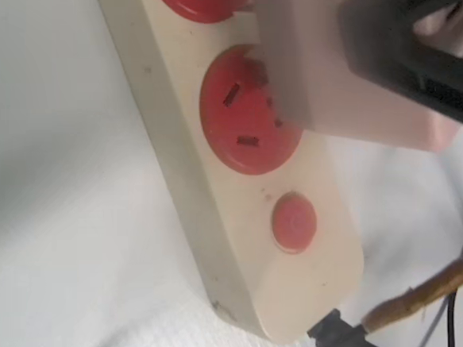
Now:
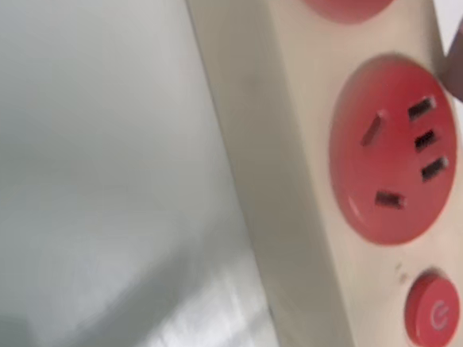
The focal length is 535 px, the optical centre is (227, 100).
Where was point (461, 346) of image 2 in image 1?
[321, 247]
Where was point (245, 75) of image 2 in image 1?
[142, 63]
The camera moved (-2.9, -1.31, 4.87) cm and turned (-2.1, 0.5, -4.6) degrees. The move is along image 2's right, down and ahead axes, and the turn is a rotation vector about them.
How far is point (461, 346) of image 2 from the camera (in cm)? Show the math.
Same point in image 1: (321, 247)
Lens distortion: small, but non-square pixels can throw off triangulation
Estimated depth ~ 12.4 cm
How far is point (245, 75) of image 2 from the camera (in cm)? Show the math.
Same point in image 1: (142, 63)
Lens distortion: small
Without the rotation = (142, 63) rotated by (2.1, -0.5, 4.6) degrees = (141, 36)
Shift in x = 141 - 245 = -104 px
Pixels from centre = 141 - 227 = -86 px
Depth = (focal length * move right - pixels from centre * move ahead) / shift = (535 * (-2.9) - (-86) * 4.87) / (-104) = (-1551.5 - (-418.82)) / (-104) = -1132.68 / (-104) = 10.9 cm
